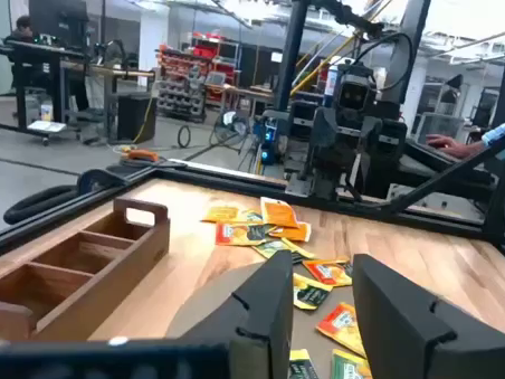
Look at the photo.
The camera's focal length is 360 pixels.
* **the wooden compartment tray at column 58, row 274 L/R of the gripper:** left
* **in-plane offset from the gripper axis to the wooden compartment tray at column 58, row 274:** left: 212 mm and down: 105 mm
